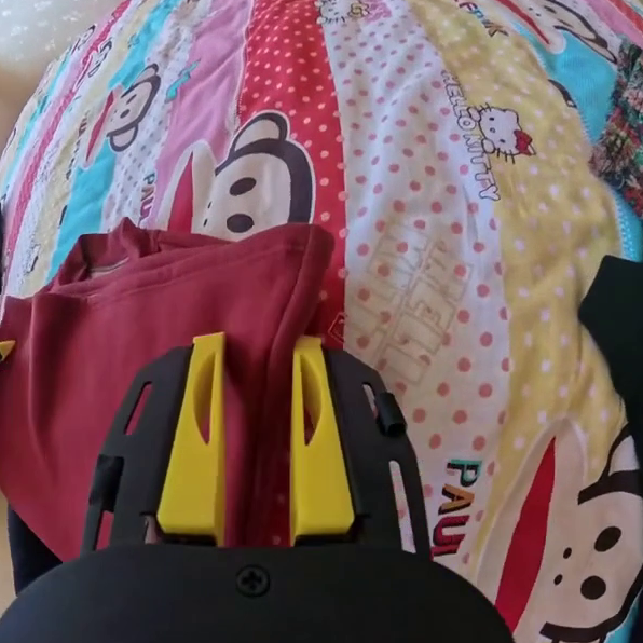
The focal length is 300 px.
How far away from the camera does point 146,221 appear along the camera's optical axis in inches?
12.32

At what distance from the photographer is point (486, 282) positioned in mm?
202

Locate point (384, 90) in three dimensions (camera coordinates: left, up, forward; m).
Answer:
(-0.074, 0.226, 0.253)

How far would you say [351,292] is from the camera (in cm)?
22.5

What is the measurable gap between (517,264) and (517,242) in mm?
17

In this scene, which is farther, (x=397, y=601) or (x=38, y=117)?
(x=38, y=117)

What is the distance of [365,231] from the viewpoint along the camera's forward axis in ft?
0.756

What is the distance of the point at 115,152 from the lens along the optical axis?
1.244ft

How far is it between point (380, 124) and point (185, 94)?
310 mm

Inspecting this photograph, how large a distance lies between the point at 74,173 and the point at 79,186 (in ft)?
0.186

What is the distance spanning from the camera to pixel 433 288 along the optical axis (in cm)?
21.0

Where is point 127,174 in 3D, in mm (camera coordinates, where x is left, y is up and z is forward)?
(272, 227, 356)

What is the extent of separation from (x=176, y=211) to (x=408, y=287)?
251mm

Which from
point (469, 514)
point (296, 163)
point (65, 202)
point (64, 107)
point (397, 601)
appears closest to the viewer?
point (397, 601)

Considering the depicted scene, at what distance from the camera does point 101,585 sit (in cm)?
3.0

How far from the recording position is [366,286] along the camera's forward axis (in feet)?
0.729

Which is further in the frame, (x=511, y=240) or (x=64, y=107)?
(x=64, y=107)

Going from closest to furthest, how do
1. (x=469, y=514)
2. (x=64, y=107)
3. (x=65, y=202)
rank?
(x=469, y=514) → (x=65, y=202) → (x=64, y=107)

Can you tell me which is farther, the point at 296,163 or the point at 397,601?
the point at 296,163

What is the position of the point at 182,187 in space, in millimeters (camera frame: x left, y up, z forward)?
(149, 156, 299)

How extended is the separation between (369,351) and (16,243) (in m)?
0.801

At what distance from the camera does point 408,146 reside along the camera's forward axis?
0.235m

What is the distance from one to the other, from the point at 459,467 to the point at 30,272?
69.8 centimetres
